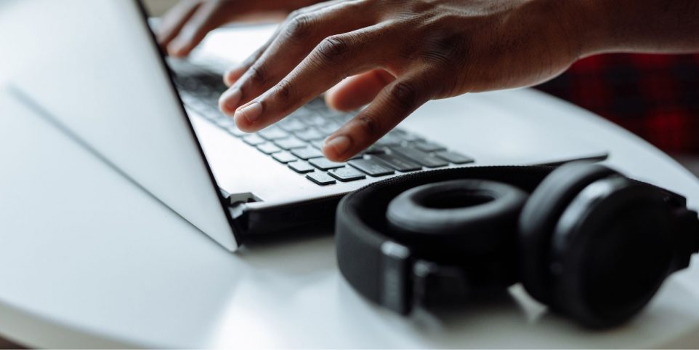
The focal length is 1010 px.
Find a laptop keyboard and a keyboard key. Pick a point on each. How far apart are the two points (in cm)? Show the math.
Laptop keyboard: pixel (311, 137), depth ≈ 71.9 cm
Keyboard key: pixel (419, 156), depth ≈ 67.8 cm
Gap across the image ≈ 7.6 cm
Depth gap = 71.9 − 67.8 = 4.1 cm
Straight-line distance = √(gap across the image² + depth gap²) = √(7.6² + 4.1²) = 8.6 cm
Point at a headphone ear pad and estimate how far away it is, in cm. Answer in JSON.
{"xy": [548, 219], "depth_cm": 45.8}
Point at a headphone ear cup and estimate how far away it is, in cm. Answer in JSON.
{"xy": [611, 251], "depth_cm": 45.4}
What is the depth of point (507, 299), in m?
0.504
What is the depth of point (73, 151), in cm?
71.5
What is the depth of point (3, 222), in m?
0.585
